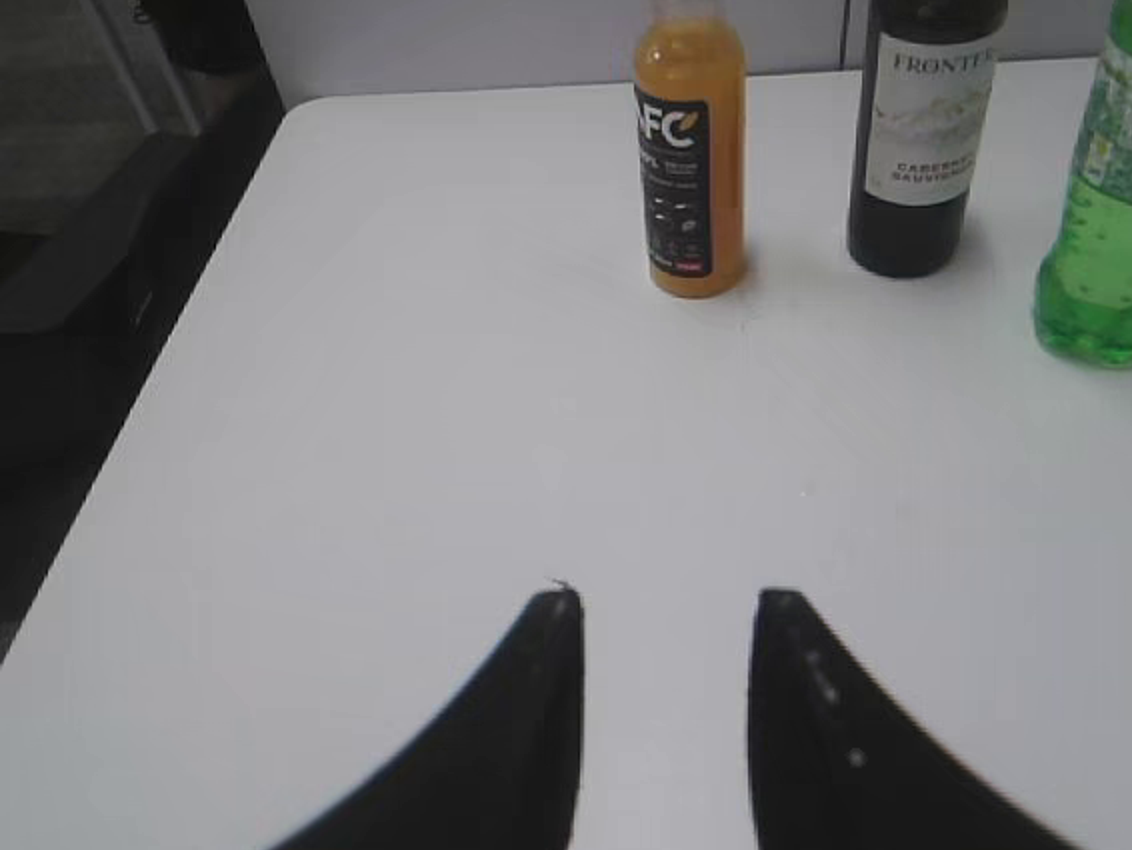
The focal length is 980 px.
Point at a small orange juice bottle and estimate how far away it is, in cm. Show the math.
Position in the image: (691, 63)
Endpoints: (639, 125), (743, 125)
Span in the image = 743 - 639 = 104 px
Physical span ≈ 4.9 cm
Depth = focal length * physical span / span in the image = 980 * 4.9 / 104 = 46.2 cm
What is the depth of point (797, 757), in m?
0.092
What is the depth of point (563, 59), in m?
0.680
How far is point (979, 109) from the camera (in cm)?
45.5
